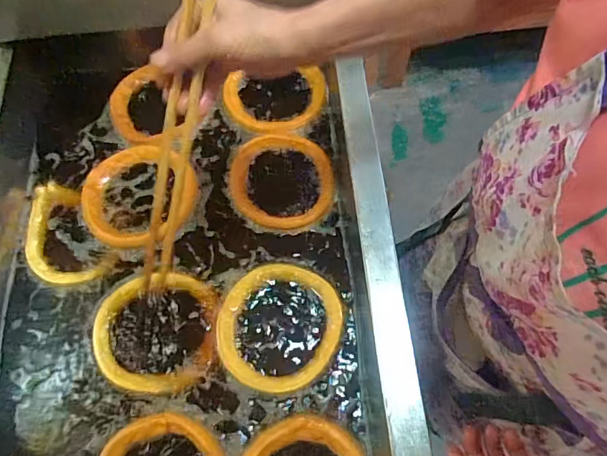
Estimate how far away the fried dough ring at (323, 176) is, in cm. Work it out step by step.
Edges: (227, 184), (335, 184)
Physical span ≈ 15.9 cm
Span in pixels = 335 - 227 = 108 px
Focal length ≈ 440 px
Depth = focal length * physical span / span in pixels = 440 * 15.9 / 108 = 64.8 cm
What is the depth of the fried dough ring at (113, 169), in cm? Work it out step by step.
Edges: (81, 196), (197, 196)
Physical span ≈ 17.2 cm
Span in pixels = 197 - 81 = 116 px
Depth = focal length * physical span / span in pixels = 440 * 17.2 / 116 = 65.2 cm
